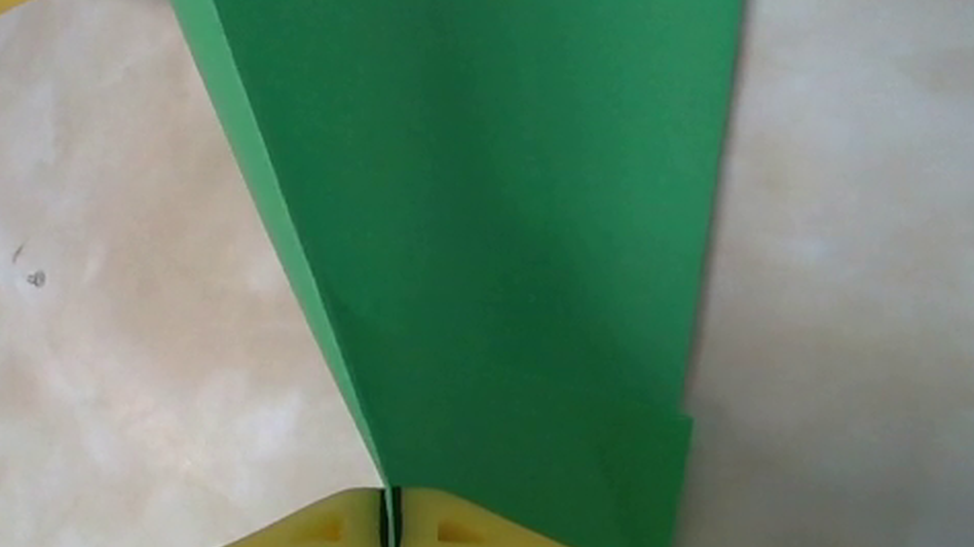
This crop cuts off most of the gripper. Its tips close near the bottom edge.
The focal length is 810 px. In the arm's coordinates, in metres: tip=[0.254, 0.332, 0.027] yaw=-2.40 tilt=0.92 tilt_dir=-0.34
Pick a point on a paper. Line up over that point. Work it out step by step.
Paper: at (492, 138)
Where the gripper would land: (462, 529)
Offset right in the image ≈ 0.008 m
Offset up in the image ≈ 0.053 m
Image right, in the arm's axes = (cos(yaw), sin(yaw)) = (cos(-2.40), sin(-2.40)) = (-0.737, -0.675)
Image up, in the arm's axes = (-sin(yaw), cos(yaw)) = (0.675, -0.737)
Move = offset right · image right + offset up · image up = 0.008 · (-0.737, -0.675) + 0.053 · (0.675, -0.737) = (0.030, -0.044) m
Goal = tip + move = (0.254, 0.332) + (0.030, -0.044) = (0.284, 0.288) m
Length of the move = √(0.030² + (-0.044)²) = 0.053 m
Lined up already (within 0.02 m)? 0.053 ≥ 0.02, so no
